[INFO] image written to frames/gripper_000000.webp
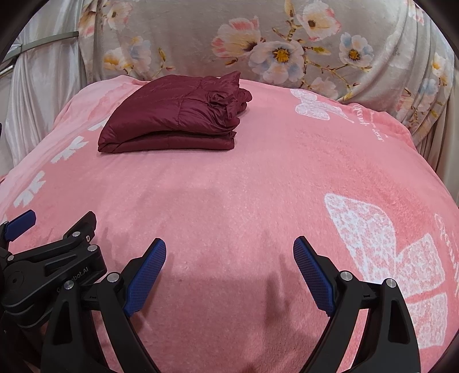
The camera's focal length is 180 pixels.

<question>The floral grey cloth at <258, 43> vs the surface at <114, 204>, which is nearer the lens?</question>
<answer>the surface at <114, 204></answer>
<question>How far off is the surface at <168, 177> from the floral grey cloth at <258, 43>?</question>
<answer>60.8 centimeters</answer>
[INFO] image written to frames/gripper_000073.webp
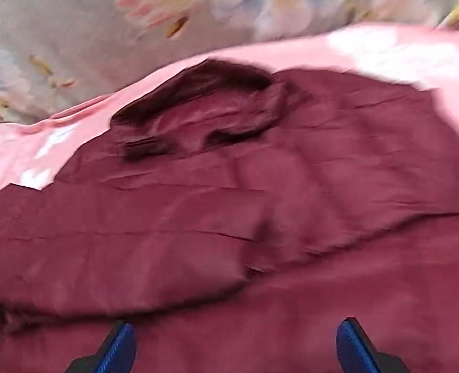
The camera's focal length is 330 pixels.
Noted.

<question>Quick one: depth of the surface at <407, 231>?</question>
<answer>18.6 centimeters</answer>
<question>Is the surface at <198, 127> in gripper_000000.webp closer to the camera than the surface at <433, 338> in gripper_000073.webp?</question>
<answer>no</answer>
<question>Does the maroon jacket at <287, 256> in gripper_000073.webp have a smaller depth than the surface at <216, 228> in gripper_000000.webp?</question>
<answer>no</answer>
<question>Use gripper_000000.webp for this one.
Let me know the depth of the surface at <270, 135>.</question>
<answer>31.5 centimeters</answer>
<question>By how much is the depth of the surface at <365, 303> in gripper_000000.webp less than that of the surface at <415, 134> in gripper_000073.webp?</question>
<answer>20.0 centimeters</answer>
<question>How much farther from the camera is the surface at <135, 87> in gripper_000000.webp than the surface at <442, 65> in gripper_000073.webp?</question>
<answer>20.7 centimeters</answer>
